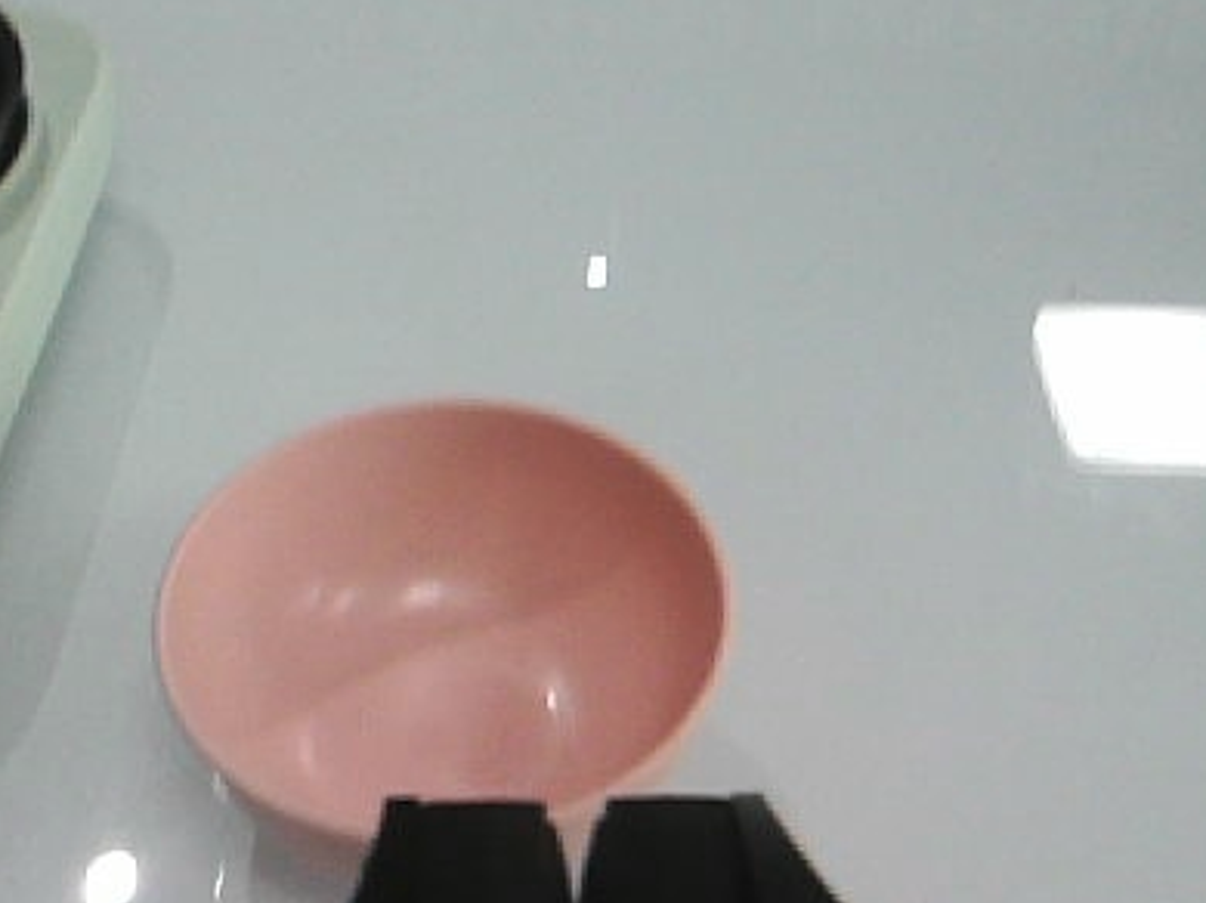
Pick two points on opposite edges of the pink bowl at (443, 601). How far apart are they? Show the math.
Physical span ≈ 13.5 cm
Edges: (157, 639), (725, 597)
Span in the image = √((725 − 157)² + (639 − 597)²) = 570 px
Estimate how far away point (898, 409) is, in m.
0.504
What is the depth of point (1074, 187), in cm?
59.9
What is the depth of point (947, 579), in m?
0.448
